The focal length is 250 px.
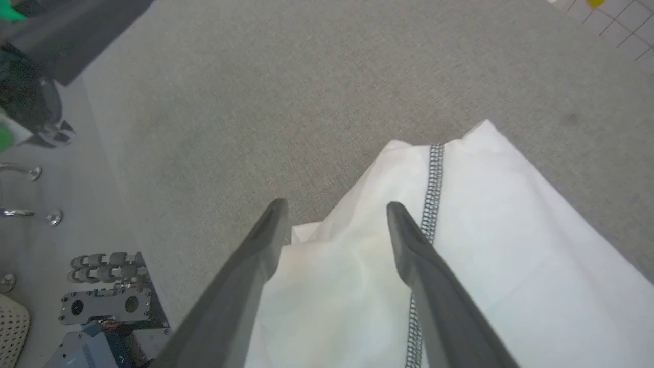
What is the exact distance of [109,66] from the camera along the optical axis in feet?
0.86

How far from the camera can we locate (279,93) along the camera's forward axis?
0.696ft

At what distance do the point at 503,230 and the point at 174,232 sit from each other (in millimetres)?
225

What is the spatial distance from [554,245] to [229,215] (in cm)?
20.9

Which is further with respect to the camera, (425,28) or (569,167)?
(425,28)

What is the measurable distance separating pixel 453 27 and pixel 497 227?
17.8 cm

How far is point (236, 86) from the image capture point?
0.727ft

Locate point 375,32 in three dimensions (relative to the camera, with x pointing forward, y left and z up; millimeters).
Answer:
(222, -43, 134)

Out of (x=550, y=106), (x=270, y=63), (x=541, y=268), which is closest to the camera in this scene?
(x=541, y=268)

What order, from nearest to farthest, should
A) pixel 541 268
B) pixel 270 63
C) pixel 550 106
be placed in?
pixel 541 268
pixel 550 106
pixel 270 63

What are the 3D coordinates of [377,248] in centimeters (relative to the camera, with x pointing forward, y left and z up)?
(14.4, -2.9, -3.7)

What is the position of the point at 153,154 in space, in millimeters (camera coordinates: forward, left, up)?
(217, 152, 25)

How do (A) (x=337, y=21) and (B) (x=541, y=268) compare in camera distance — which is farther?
(A) (x=337, y=21)

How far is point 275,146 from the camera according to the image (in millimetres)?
195

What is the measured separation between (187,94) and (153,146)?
0.06m

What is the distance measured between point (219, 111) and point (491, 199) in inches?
8.38

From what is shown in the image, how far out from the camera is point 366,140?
0.18m

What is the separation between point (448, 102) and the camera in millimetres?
188

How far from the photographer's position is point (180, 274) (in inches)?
7.19

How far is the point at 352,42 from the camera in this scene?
22.1 centimetres

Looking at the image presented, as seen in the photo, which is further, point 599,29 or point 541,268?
point 599,29

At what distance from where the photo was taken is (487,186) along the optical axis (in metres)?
0.14

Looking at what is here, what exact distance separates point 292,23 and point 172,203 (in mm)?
196
